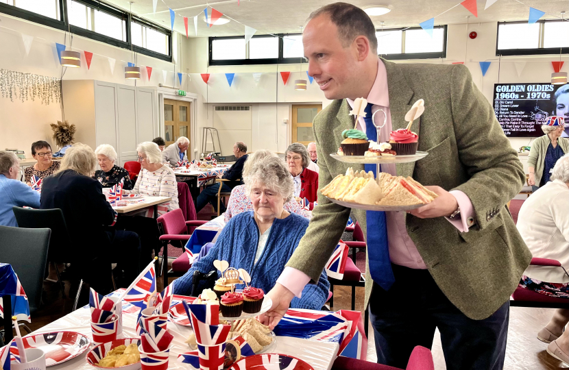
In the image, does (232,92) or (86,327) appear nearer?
(86,327)

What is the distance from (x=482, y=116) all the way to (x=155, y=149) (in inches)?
177

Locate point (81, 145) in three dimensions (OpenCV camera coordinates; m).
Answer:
(-1.77, -0.34, 3.76)

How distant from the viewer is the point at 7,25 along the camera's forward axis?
21.7 ft

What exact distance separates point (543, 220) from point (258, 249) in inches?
71.9

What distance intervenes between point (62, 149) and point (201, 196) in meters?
2.47

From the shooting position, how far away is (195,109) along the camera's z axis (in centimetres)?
1202

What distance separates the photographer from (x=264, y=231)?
7.78ft

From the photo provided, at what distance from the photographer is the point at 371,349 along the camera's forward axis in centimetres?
298

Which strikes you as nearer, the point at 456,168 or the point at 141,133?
the point at 456,168

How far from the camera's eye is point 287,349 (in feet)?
4.33

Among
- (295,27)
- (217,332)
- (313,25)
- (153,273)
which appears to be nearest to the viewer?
(217,332)

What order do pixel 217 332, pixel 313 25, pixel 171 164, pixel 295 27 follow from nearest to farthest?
1. pixel 217 332
2. pixel 313 25
3. pixel 171 164
4. pixel 295 27

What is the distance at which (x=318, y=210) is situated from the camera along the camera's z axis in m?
1.43

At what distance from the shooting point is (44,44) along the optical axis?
7.36 meters

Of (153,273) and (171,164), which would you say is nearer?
(153,273)

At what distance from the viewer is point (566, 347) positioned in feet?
9.05

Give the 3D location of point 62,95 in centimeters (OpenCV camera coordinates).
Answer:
(-402, -162, 785)

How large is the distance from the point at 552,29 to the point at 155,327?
11.8m

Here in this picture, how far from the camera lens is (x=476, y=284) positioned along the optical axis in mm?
1160

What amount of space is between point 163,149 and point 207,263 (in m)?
7.31

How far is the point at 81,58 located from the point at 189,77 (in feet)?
13.6

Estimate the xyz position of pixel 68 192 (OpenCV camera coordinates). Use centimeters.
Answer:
(-172, 6, 345)
